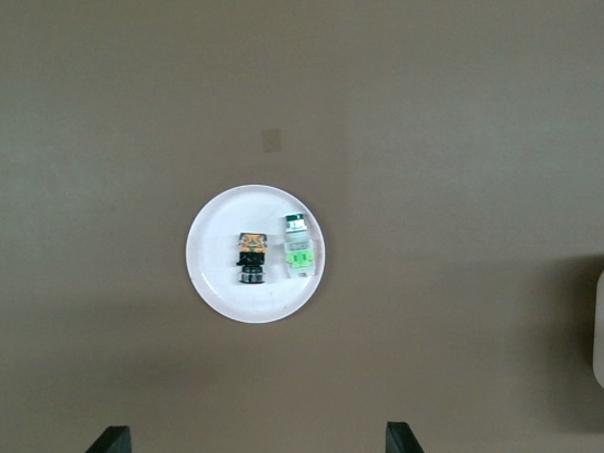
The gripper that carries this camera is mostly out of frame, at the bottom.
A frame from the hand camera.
alignment move for the plate @ [254, 207]? Answer in millimeters. Answer in a sentence.
For a straight-on approach to the plate @ [254, 207], shift the end effector 36 mm left and 110 mm up.
Tell me the distance between the camera and the plate @ [254, 207]. Answer in millimeters. Answer in a sentence.
The z-distance from the camera to the plate @ [254, 207] is 581 mm.
